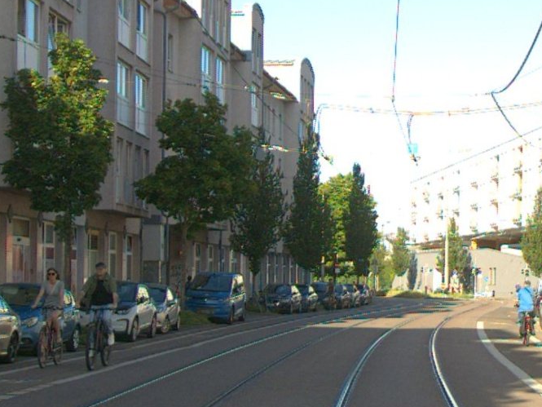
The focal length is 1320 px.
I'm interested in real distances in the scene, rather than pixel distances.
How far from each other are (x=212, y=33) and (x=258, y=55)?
10238 mm

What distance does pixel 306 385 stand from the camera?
19.5m

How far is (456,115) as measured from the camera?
4504cm

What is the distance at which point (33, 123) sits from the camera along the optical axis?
34.4 meters

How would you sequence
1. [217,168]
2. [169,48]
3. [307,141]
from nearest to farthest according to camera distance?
[217,168] < [169,48] < [307,141]

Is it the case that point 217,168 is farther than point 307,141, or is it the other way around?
point 307,141

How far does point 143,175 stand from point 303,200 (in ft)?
87.3

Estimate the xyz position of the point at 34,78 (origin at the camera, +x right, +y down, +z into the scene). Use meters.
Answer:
(-5.94, -2.98, 34.03)

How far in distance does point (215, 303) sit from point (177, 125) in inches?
260

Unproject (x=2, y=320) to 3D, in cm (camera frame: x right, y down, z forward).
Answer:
(-502, 211, 2511)

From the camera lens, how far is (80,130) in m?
34.5

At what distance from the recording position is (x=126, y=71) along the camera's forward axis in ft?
163

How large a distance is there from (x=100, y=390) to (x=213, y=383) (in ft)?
5.96

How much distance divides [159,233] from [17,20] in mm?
21625

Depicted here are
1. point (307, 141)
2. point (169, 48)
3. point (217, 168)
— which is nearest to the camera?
point (217, 168)

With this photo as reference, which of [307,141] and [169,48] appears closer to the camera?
[169,48]

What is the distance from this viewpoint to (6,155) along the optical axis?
1404 inches

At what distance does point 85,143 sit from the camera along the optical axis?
34.5 m

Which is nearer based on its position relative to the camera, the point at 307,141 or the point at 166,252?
the point at 166,252

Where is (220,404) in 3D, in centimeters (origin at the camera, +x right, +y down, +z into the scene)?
(-63, 238, 1628)

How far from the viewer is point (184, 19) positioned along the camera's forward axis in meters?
60.0

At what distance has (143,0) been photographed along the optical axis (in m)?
51.6

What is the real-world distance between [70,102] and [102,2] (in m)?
13.6
